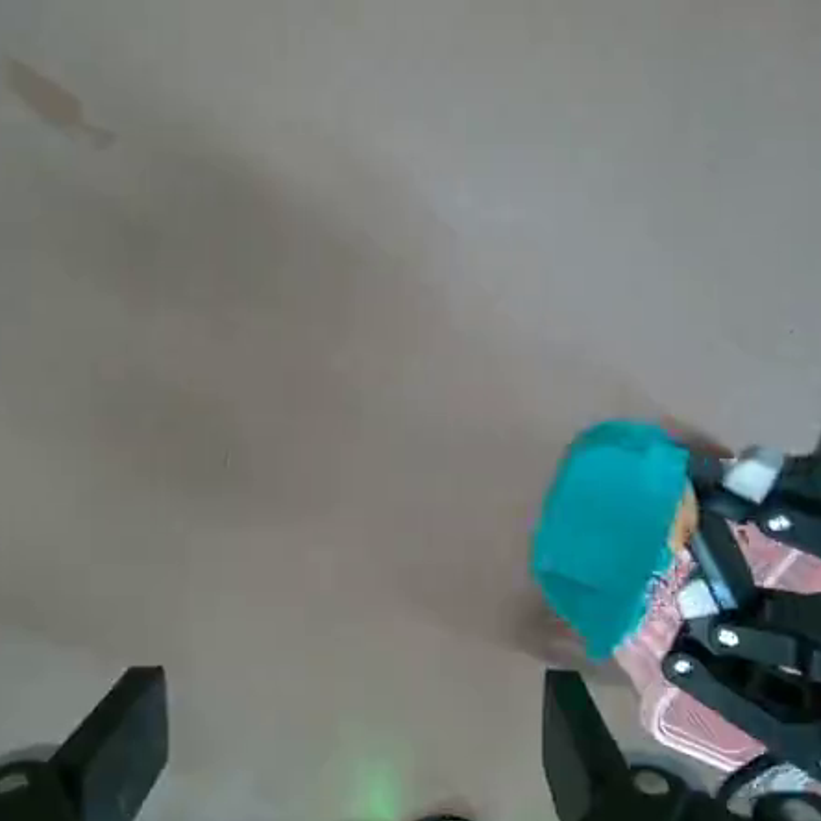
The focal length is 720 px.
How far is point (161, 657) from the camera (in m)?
0.65
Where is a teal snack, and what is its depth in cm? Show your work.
Position in the image: (611, 535)
Edge pixels: (565, 623), (661, 429)
Apparent span = √((661 − 565)² + (623 − 429)²) = 216 px
True span ≈ 7.2 cm
Depth = focal length × true span / apparent span = 720 × 7.2 / 216 = 24.0 cm
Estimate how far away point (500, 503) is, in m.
0.69
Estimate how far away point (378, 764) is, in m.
0.79
